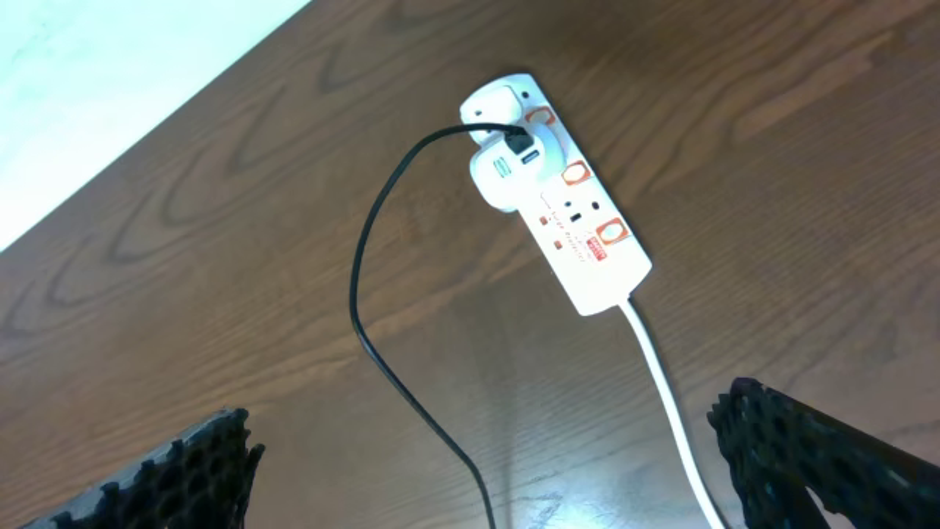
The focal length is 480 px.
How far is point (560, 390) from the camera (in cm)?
38.2
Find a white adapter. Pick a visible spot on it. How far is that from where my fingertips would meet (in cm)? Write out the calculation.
Where the fingertips would meet: pixel (464, 437), depth ≈ 9.5 cm
White adapter: pixel (536, 181), depth ≈ 35.1 cm
Ahead = object depth − fingertip depth = 35.1 − 9.5 = 25.6 cm
Right of the fingertips ≈ 5.3 cm
Down from the fingertips ≈ -9.4 cm
Straight-line distance = √(ahead² + right² + down²) = √(25.6² + 5.3² + (-9.4)²) = 27.8 cm
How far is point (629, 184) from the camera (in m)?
0.379
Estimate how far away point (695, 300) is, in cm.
35.7
